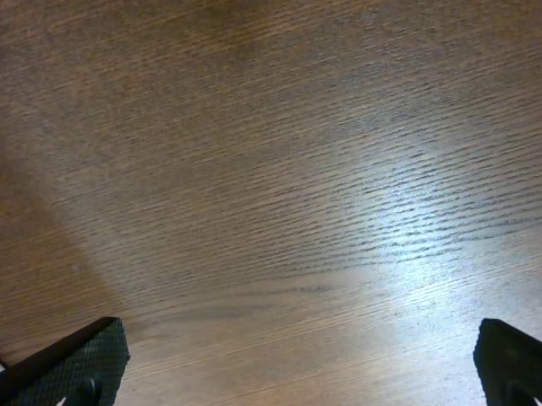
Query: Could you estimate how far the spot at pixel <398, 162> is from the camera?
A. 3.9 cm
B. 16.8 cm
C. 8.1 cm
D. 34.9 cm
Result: B.
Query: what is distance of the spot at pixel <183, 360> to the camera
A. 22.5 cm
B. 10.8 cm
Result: A.
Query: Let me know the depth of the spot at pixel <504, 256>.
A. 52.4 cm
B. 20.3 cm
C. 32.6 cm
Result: B.
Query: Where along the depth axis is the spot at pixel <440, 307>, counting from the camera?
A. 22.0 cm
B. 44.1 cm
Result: A.
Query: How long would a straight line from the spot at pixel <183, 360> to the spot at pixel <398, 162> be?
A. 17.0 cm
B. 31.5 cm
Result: A.
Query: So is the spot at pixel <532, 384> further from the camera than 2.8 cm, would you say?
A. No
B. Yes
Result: B.
